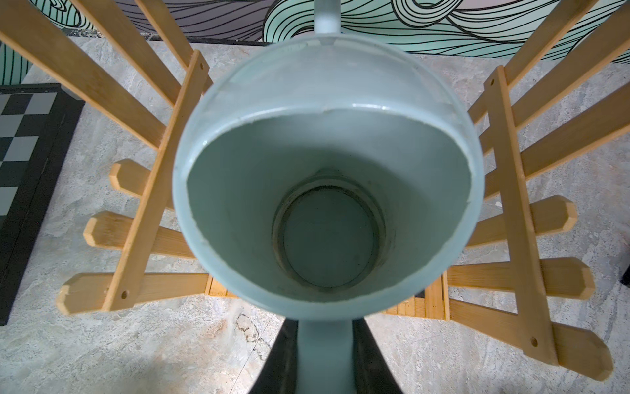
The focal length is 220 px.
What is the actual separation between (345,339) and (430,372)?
0.845 ft

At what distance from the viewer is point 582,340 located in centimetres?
11.9

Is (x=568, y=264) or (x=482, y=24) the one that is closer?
(x=568, y=264)

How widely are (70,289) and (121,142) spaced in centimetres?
28.8

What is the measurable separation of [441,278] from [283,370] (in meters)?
0.26

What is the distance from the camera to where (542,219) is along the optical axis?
0.15 m

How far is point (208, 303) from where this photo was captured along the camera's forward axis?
0.911 feet

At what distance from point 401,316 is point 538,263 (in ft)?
0.53

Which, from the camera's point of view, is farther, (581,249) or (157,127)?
(581,249)

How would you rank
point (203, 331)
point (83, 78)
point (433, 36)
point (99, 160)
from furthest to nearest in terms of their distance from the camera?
point (433, 36), point (99, 160), point (203, 331), point (83, 78)

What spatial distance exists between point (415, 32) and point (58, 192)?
1.937 ft

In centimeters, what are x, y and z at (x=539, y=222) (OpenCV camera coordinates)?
(15.3, 1.7, 14.8)

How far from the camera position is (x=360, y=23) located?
367mm

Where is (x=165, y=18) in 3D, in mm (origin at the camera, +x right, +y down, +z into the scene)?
(-121, -135, 182)

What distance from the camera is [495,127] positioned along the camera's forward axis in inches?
7.46

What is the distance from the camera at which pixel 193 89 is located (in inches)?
8.29

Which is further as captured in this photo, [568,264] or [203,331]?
[203,331]

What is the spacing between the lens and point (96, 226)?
0.470ft

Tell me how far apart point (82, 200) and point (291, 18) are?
40.8cm

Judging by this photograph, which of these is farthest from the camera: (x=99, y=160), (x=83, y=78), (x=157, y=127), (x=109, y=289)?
(x=99, y=160)

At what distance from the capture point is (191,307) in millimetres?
277

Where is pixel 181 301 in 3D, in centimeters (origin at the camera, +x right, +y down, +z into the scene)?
(-16.4, 12.0, 28.0)

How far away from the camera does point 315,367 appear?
2.75 inches
